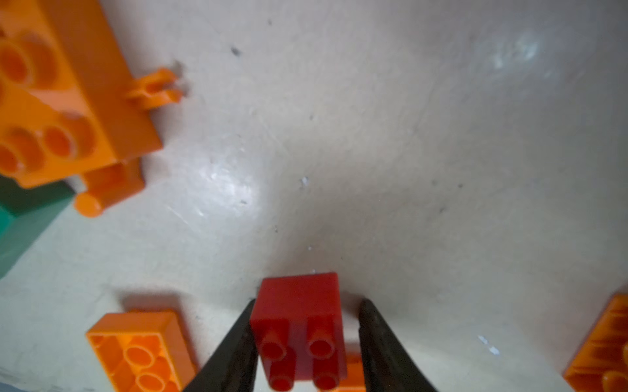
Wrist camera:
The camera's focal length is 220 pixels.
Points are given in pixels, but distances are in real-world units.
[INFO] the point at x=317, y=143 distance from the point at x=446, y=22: 5 centimeters
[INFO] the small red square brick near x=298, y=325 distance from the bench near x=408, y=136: 7 centimeters
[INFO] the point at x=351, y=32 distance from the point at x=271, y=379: 11 centimeters
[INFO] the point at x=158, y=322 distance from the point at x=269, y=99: 10 centimeters
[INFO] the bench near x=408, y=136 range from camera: 7 centimeters
